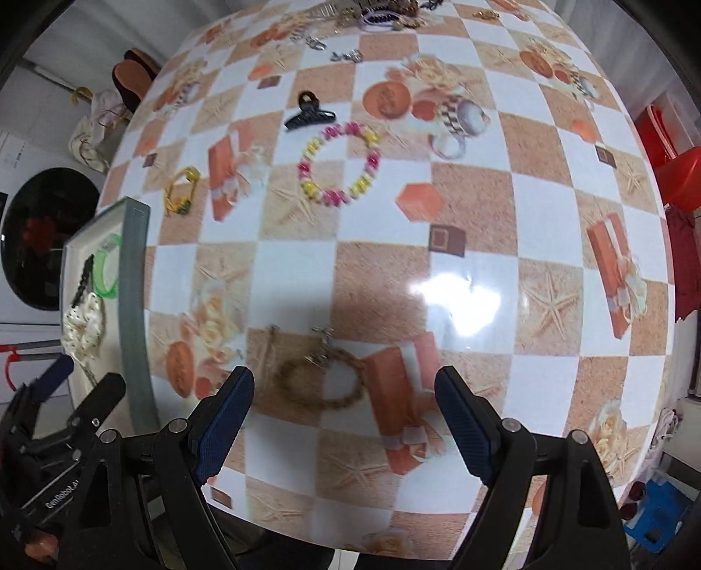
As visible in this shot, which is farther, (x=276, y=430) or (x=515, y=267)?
(x=276, y=430)

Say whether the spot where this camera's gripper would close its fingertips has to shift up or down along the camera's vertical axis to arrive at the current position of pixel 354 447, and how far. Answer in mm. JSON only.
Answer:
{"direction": "down", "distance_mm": 70}

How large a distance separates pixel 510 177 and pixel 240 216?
0.22m

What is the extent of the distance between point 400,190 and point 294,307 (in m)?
0.11

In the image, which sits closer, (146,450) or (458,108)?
(146,450)

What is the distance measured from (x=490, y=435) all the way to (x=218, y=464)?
86 mm

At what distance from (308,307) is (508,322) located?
0.14m

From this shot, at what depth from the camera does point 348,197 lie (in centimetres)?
18.5

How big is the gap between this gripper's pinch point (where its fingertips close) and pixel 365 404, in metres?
0.06

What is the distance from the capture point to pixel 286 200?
0.20 meters

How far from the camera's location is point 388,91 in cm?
18.4

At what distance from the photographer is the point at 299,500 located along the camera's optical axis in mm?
177

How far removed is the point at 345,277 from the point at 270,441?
140 mm

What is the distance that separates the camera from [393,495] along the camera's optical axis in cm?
16.2

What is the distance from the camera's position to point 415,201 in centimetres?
17.4

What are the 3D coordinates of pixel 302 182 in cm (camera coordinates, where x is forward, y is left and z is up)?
(19.3, 3.2, 9.1)

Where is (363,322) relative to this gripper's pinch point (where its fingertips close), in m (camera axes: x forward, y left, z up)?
(0.048, -0.012, 0.021)

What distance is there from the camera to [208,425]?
0.232 ft

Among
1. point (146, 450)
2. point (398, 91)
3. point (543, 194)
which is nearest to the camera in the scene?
point (146, 450)

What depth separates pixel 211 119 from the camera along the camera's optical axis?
0.740 ft

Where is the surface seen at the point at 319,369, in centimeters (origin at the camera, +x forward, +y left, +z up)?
(18.2, 1.6, -4.9)

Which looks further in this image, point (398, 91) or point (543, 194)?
point (398, 91)

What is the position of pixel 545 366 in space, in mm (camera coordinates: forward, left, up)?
(146, -142, -47)

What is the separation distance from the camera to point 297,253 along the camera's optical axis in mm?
191

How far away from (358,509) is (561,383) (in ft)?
0.60

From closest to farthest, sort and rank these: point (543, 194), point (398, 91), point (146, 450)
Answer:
point (146, 450), point (543, 194), point (398, 91)

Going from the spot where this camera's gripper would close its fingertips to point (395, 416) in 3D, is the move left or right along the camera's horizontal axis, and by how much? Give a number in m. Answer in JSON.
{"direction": "right", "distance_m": 0.034}
